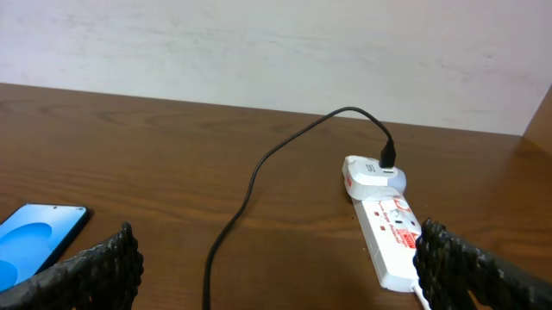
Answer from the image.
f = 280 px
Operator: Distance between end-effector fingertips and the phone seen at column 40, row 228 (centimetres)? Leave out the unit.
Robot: 30.4
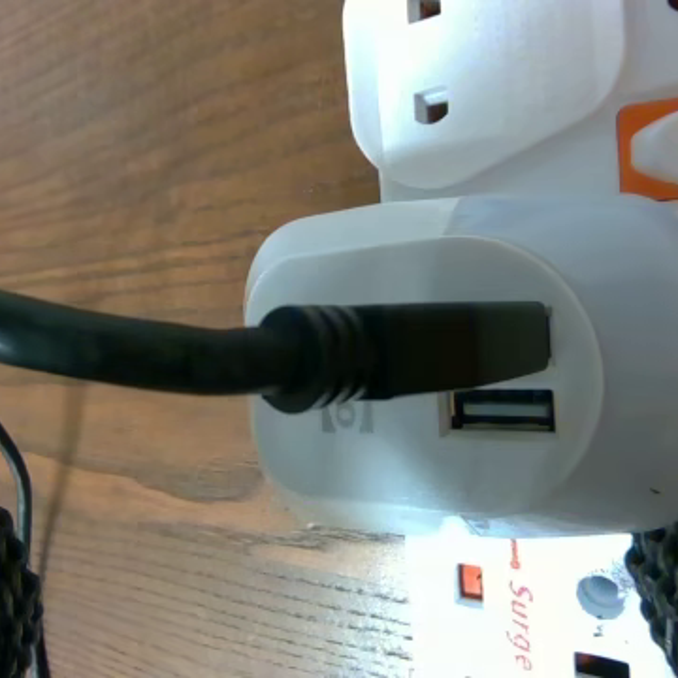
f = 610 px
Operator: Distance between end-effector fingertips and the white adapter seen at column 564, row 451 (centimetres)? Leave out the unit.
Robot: 4.3
